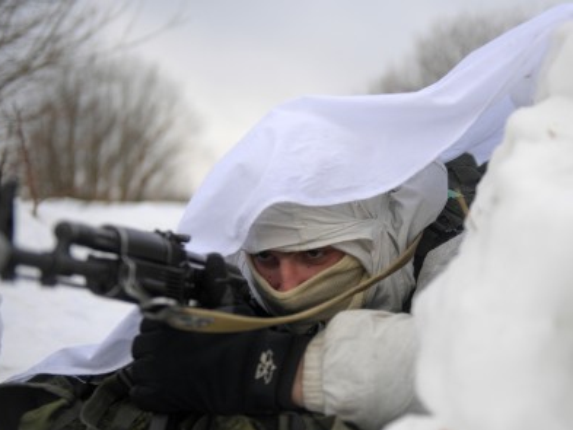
**Question:** I'm curious how wide the black glove at (215, 370) is. Measure in millimetres. Answer in a sentence.
**Answer:** The black glove at (215, 370) is approximately 92mm in width.

**Question:** Give me the range from the camera to the face mask. Measure in millimetres. Answer in a sentence.
**Answer:** The distance from the camera to the face mask is 1133mm.

